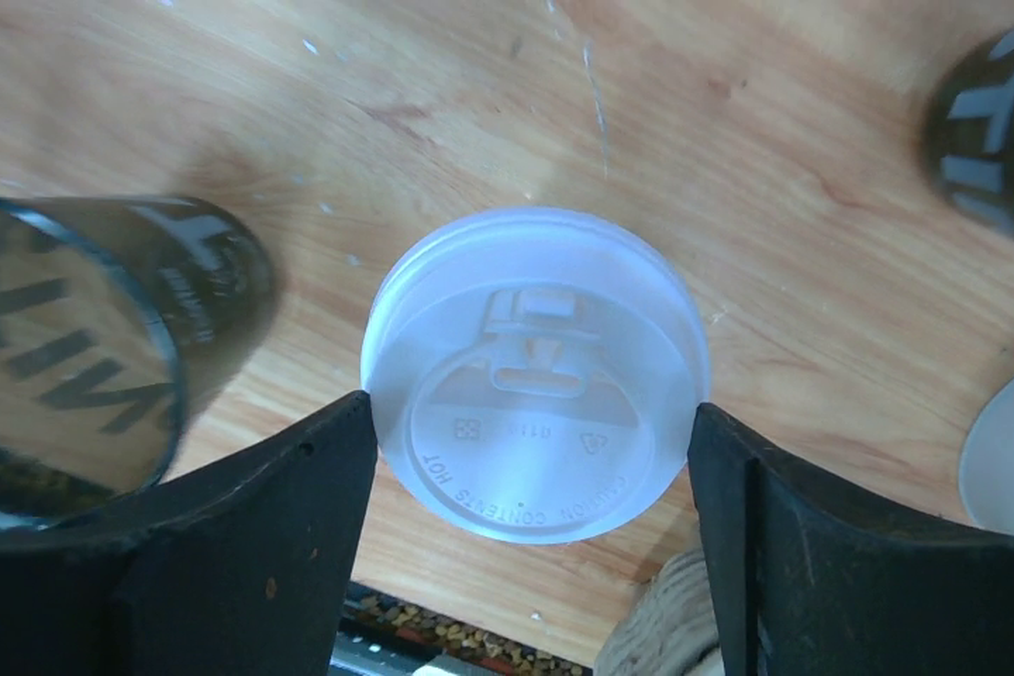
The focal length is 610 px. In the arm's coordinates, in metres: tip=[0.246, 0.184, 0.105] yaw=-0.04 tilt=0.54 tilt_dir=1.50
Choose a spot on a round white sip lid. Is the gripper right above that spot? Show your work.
Round white sip lid: at (528, 451)
Where the gripper would land: (531, 407)
Offset right in the image ≈ -0.001 m
Offset up in the image ≈ -0.005 m
Image right, in the arm's axes = (cos(yaw), sin(yaw)) = (cos(-0.04), sin(-0.04)) = (0.999, -0.040)
Image up, in the arm's axes = (-sin(yaw), cos(yaw)) = (0.040, 0.999)
Move = offset right × image right + offset up × image up = -0.001 × (0.999, -0.040) + (-0.005) × (0.040, 0.999) = (-0.001, -0.005) m
New position = tip + move = (0.246, 0.184) + (-0.001, -0.005) = (0.245, 0.179) m
Length of the move = √((-0.001)² + (-0.005)²) = 0.005 m
Lined up (within 0.02 m)? 0.005 < 0.02, so yes
